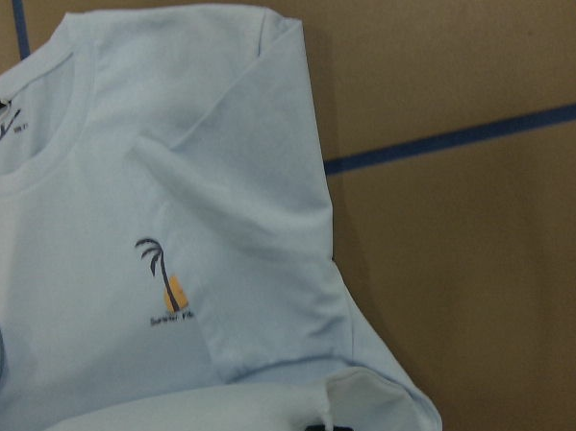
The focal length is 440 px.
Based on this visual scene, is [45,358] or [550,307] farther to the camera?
[45,358]

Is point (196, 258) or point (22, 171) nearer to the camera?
point (196, 258)

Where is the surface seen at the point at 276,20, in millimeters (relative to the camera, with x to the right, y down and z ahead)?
(-8, -134, 304)

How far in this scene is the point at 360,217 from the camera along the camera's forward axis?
0.29 metres

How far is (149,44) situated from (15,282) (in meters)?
0.22

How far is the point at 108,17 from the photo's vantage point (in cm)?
33.5

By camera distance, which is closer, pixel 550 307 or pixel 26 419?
pixel 550 307

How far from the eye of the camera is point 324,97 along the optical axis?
302 millimetres

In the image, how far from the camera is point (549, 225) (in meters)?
0.27

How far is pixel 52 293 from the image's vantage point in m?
0.34

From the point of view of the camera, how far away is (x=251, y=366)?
284 mm

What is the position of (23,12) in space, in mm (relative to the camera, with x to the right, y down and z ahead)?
(-219, -168, 368)

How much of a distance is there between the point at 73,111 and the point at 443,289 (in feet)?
0.98

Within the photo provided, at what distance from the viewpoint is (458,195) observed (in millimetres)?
280

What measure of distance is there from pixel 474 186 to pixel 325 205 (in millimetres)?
94

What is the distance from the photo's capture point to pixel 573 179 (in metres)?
0.26

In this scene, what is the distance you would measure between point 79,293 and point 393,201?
9.50 inches

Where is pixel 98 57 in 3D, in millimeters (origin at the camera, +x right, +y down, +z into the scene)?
(-143, -120, 337)

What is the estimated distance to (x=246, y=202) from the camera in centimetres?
28.9

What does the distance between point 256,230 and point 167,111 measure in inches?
4.40

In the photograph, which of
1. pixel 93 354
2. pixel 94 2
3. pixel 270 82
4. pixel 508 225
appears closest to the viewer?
pixel 508 225

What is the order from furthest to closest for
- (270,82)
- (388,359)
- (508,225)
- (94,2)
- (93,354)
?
(94,2) → (93,354) → (270,82) → (508,225) → (388,359)

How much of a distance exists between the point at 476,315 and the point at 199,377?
0.19m
